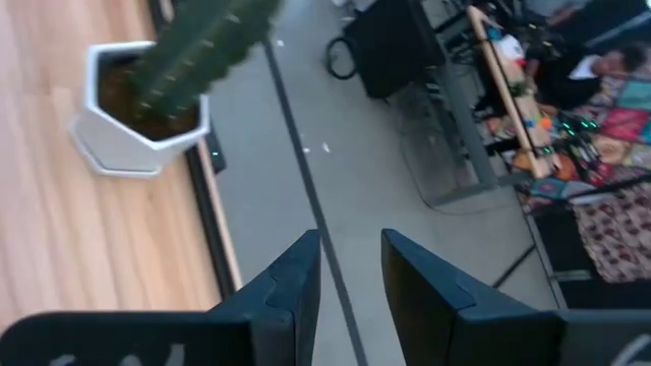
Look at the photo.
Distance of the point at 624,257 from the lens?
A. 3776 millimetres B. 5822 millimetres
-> A
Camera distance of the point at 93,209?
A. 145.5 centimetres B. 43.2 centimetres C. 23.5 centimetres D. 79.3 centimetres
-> B
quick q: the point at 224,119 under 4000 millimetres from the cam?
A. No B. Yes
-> B
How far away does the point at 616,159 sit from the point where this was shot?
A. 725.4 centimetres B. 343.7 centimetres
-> B
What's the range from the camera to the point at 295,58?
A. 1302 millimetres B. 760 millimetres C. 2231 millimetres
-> C
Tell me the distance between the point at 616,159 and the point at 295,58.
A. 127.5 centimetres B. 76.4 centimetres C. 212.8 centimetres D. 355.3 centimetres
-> D
